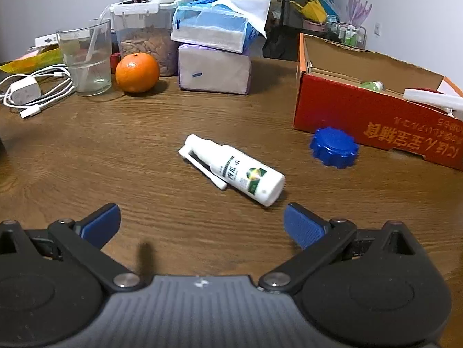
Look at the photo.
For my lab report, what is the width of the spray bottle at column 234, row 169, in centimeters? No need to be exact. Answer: Just about 4 cm.
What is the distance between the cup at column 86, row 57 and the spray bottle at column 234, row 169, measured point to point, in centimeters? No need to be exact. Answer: I'd say 28 cm.
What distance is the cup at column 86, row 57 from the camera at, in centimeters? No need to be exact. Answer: Roughly 34 cm from the viewpoint.
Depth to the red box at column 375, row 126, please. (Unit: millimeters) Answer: Estimated at 247 mm.
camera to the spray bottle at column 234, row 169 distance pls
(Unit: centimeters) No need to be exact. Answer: The depth is 21 cm.
